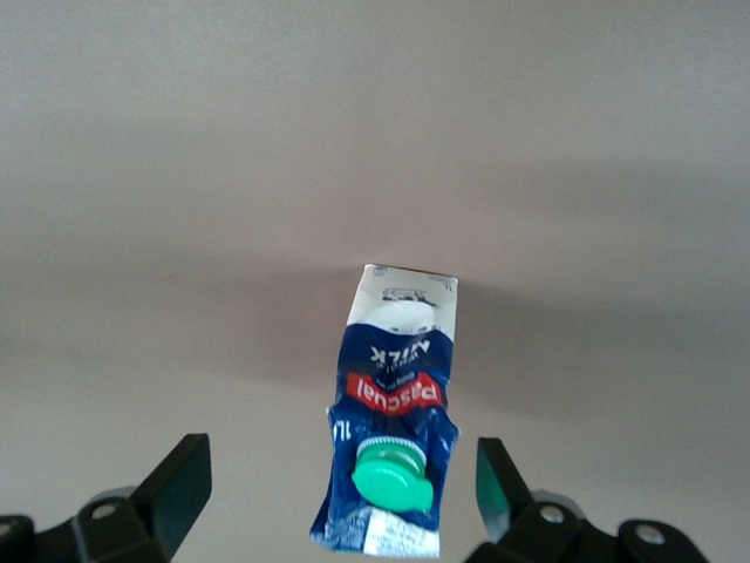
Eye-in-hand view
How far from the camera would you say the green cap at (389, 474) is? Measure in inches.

7.4 in

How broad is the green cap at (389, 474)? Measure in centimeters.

3.0 cm

